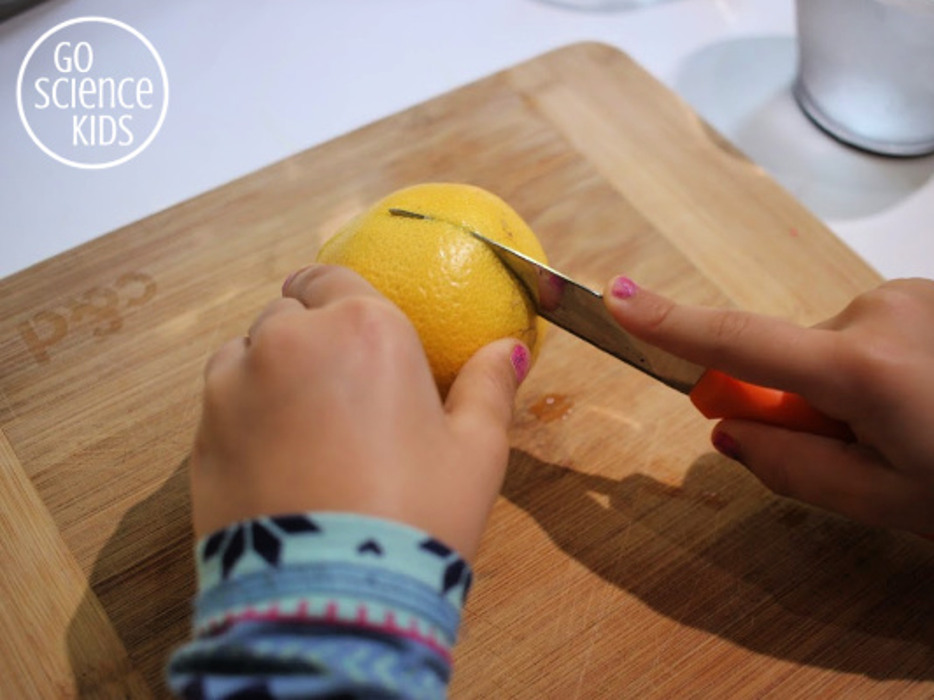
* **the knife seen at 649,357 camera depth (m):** 0.345
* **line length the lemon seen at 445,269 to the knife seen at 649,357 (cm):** 6.4
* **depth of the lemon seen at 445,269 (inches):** 13.0
